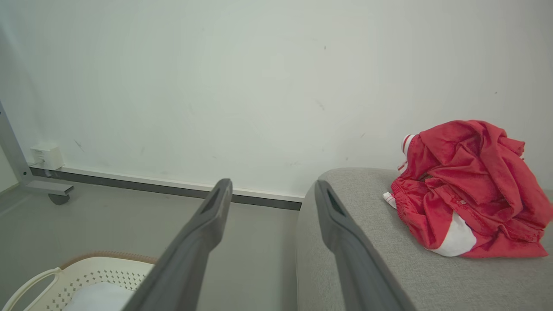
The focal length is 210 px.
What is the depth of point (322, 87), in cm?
64.4
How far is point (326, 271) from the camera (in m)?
0.316
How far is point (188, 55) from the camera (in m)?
0.629
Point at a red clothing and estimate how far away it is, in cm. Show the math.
Location: (466, 194)
Endpoints: (467, 120), (467, 257)
Span in the image = 257 - 120 = 137 px
Physical span ≈ 18.3 cm
Depth = focal length · physical span / span in the image = 210 · 18.3 / 137 = 28.1 cm
